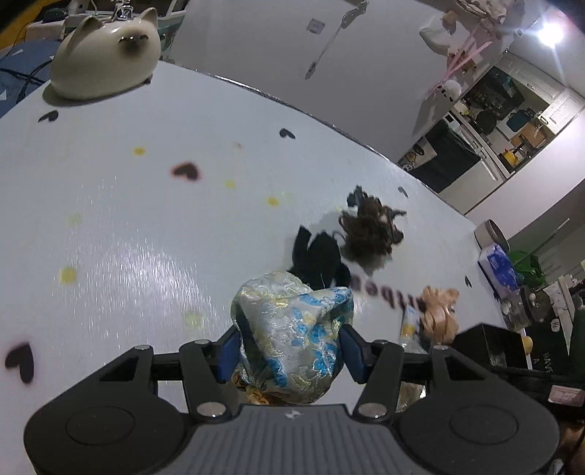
Input: So how much further back is the spot at pixel (450, 174) than the spot at pixel (118, 338), then?
Options: 0.58 metres | 1.10 metres | 0.31 metres
Output: 1.10 metres
Input: how far away is the spot at pixel (163, 265) from the camera in this shot
Options: 1.12 metres | 0.20 metres | 0.36 metres | 0.63 metres
Output: 0.20 metres
Input: So how far away from us is the spot at pixel (224, 250) in this picture?
Options: 0.72 metres | 0.50 metres | 0.34 metres | 0.24 metres
Output: 0.24 metres
Input: Need depth of the spot at pixel (357, 300) from the camera.
Options: 0.08 metres | 0.55 metres | 0.15 metres | 0.29 metres
Output: 0.29 metres
Input: Range to the spot at pixel (495, 109)?
Options: 4.31 metres | 20.28 metres | 9.35 metres | 1.99 metres
Output: 1.99 metres
Input: What depth would a depth sensor at the camera report for the spot at pixel (295, 163)?
Options: 0.36 metres | 0.60 metres
Output: 0.36 metres
Input: How far is the spot at pixel (357, 300) away from the spot at pixel (118, 338)?
Options: 0.23 metres | 0.42 metres | 0.13 metres
Output: 0.23 metres
